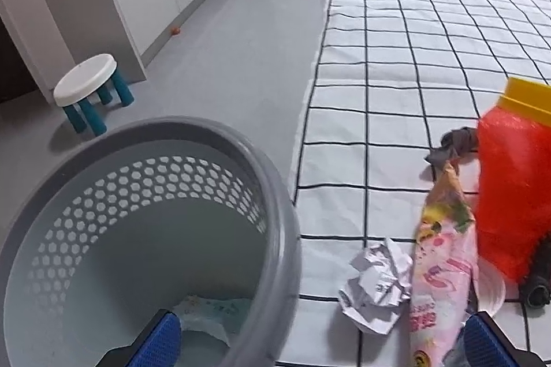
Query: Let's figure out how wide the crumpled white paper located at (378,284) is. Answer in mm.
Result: Just about 29 millimetres.
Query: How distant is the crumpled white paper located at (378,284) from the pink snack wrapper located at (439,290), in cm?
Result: It comes to 2.9 centimetres.
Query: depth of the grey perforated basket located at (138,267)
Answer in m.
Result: About 0.359 metres.
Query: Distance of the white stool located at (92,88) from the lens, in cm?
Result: The camera is 91.5 centimetres from the white stool located at (92,88).
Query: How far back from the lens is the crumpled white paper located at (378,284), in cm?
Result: 16.7 centimetres or so.
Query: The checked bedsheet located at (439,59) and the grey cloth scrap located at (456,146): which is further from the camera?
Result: The checked bedsheet is further.
